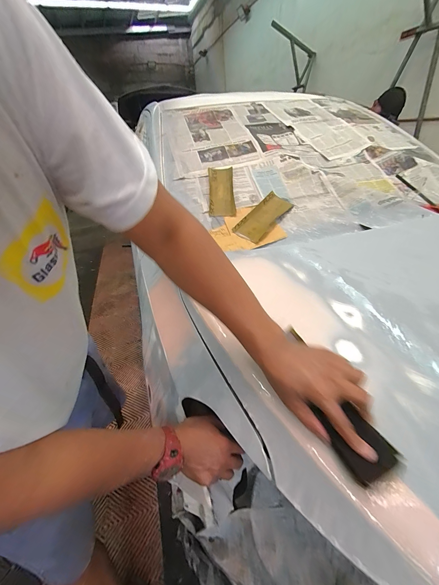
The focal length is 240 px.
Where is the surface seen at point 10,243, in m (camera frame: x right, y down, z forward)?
(-0.180, -0.042, 0.208)

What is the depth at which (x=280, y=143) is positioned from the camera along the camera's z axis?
0.979m

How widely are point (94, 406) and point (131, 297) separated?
5.694 ft

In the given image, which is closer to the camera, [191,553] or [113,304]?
[191,553]

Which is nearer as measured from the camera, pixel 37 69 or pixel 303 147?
pixel 37 69

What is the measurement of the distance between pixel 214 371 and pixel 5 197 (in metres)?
0.399

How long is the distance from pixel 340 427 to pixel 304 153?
0.974m

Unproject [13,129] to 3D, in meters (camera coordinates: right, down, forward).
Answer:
(-0.154, -0.122, 0.180)

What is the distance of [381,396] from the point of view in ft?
1.261

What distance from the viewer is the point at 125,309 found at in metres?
2.053

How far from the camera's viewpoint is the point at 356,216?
31.34 inches

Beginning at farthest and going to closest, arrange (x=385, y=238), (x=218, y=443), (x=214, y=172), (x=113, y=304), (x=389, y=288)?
(x=113, y=304) → (x=214, y=172) → (x=385, y=238) → (x=389, y=288) → (x=218, y=443)

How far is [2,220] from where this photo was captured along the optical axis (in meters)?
0.197

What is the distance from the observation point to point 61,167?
8.57 inches

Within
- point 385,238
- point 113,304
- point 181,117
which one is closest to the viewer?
point 385,238

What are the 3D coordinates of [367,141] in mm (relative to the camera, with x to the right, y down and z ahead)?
(646, -659, 1054)

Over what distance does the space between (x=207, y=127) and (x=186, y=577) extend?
1.675m

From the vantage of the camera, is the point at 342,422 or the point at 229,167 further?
the point at 229,167

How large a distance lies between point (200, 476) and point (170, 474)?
0.053m

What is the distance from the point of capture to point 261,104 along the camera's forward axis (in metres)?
1.116

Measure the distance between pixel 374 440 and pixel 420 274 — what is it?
0.426 m

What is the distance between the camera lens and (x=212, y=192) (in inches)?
33.09

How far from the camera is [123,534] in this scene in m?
0.901
